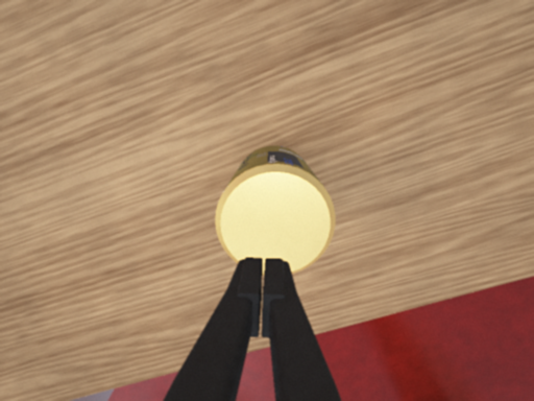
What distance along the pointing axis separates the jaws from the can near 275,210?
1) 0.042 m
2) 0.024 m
1

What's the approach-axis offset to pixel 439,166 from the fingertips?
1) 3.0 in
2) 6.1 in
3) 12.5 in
2

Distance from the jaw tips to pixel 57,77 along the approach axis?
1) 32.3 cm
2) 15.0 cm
2

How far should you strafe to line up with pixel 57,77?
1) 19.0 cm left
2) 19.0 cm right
1

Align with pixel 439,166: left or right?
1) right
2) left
1

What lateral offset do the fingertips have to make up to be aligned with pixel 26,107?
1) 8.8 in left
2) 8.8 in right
1

